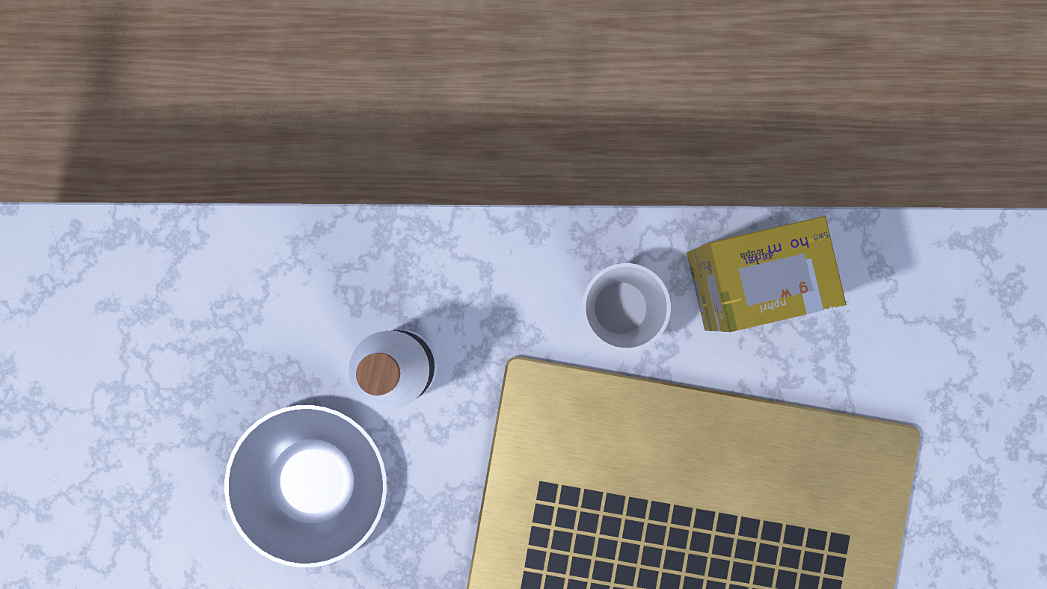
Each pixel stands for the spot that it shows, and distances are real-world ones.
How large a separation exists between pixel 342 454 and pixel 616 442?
23.0 cm

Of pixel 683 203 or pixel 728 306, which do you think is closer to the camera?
pixel 728 306

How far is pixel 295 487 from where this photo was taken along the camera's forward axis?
1378 millimetres

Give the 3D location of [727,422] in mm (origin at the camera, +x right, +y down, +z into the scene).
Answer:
(170, 107, 1371)

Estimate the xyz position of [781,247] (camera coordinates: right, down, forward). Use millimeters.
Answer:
(190, -34, 1208)

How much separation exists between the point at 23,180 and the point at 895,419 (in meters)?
1.320

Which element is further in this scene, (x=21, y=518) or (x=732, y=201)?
(x=732, y=201)

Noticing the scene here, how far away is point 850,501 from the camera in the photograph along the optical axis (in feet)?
4.494

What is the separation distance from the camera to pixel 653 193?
2.218m

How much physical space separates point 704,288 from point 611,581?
0.259 metres

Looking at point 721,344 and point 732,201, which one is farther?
point 732,201

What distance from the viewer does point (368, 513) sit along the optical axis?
1356 millimetres

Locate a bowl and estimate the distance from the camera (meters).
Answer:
(305, 486), 1.378 meters

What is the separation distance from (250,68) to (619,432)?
1049mm

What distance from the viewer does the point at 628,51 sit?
2221 millimetres

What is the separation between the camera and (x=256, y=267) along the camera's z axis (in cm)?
138.5

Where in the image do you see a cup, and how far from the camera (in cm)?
[626,307], 138.0 cm

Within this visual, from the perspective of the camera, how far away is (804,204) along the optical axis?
87.32 inches

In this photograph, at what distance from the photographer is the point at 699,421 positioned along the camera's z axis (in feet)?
4.498
